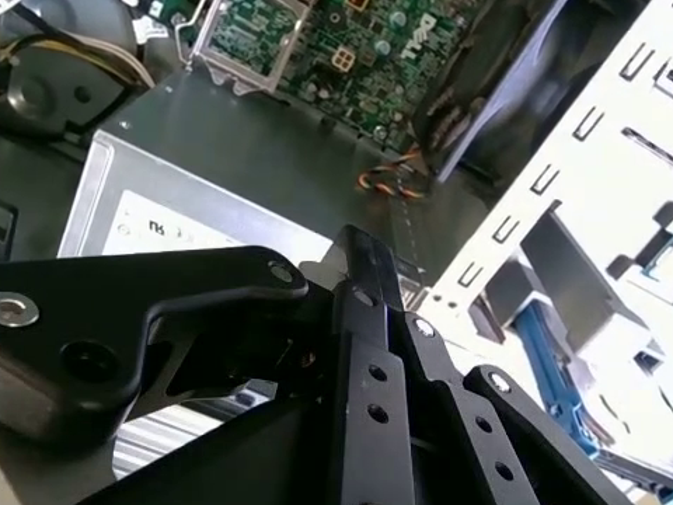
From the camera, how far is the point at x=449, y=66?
27.5 cm.

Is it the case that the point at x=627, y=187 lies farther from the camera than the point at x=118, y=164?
Yep.

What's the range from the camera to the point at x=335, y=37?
Around 31.9 cm.

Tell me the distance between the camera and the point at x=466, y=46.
Approximately 26.1 cm.

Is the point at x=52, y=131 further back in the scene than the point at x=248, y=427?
Yep.

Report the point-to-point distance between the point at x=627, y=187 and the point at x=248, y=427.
Straight line: 36.2 cm.

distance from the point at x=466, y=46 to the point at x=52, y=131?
Around 26.0 cm, point to point.

